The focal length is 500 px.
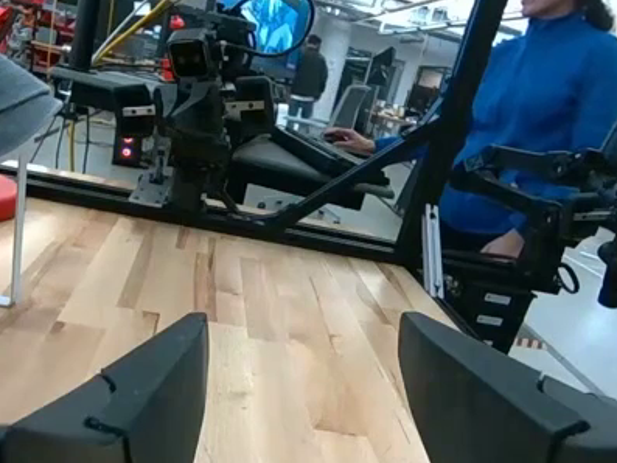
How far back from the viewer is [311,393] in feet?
1.265

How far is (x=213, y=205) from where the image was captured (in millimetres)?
683

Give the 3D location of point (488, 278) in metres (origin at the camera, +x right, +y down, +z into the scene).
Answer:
(0.275, 0.073, 0.800)

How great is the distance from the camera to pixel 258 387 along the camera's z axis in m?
0.369

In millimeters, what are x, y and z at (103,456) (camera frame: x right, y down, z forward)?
(-22, 25, 52)

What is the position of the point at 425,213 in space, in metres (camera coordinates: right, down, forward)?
(0.164, -0.025, 0.736)

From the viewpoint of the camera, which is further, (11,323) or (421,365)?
(11,323)

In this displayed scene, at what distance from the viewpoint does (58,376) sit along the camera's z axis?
0.325m

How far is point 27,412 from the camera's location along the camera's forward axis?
0.288m

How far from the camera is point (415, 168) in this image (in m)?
0.757

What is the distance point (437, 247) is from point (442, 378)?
61.9cm

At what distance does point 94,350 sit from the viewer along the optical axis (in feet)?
1.191

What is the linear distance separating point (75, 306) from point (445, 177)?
534 mm

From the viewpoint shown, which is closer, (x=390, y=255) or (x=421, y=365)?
(x=421, y=365)

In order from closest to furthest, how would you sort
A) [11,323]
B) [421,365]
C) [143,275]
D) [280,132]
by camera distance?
1. [421,365]
2. [11,323]
3. [143,275]
4. [280,132]

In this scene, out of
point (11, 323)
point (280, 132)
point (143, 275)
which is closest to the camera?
point (11, 323)

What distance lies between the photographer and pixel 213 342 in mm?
414

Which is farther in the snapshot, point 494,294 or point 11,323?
point 494,294

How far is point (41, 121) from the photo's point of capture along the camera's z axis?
0.982 feet

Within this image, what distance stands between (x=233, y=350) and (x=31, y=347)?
154 millimetres

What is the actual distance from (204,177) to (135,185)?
4.36 inches

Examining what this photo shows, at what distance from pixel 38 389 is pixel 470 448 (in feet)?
1.020

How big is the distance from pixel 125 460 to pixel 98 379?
1.7 centimetres
